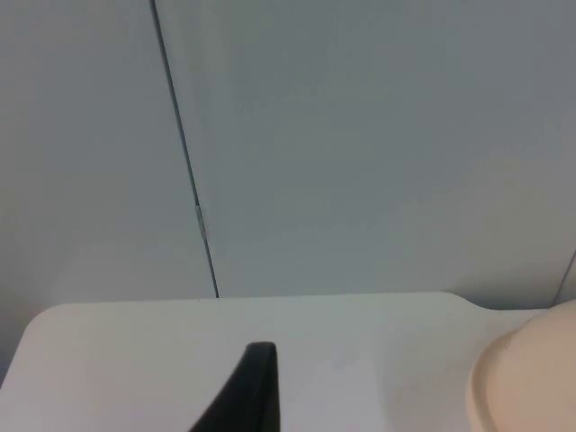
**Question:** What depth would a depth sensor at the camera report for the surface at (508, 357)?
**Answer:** roughly 15.4 inches

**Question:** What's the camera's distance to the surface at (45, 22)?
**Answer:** roughly 16.5 inches

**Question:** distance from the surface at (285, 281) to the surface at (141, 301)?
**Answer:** roughly 6.8 inches

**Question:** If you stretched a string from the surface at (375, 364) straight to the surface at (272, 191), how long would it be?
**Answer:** roughly 8.3 inches

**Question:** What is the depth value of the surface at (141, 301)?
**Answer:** roughly 25.6 inches

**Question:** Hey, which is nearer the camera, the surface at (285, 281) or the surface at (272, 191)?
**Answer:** the surface at (272, 191)

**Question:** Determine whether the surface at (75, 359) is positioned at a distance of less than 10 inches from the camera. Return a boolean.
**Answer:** false

